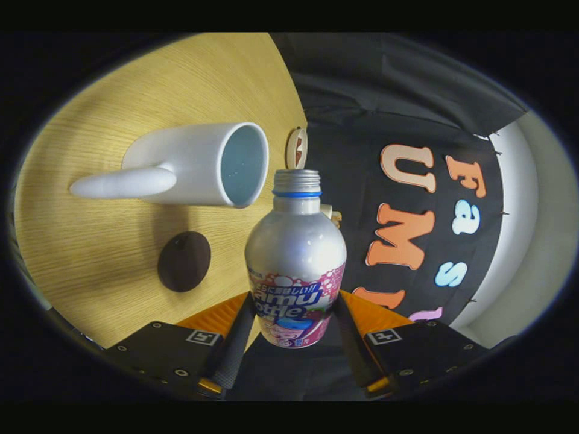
Estimate the distance from the camera to the silver bottle at pixel (297, 253). (in cm) No need to be exact.
10 cm
How far does point (329, 266) sit from the silver bottle at pixel (297, 253) in cm? No need to be exact.
2 cm
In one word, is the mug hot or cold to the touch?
I can't tell the mug's temperature from a photo.
Which sits closer to the camera, point (376, 195) or point (298, 229), in this frame?
Point (298, 229)
From the camera's point of view, which is nearer: point (454, 204) or point (157, 161)?
Point (157, 161)
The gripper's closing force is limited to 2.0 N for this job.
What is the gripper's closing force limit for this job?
2.0 N
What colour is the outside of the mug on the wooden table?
The outside of the mug is white.
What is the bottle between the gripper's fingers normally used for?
Holding a drink
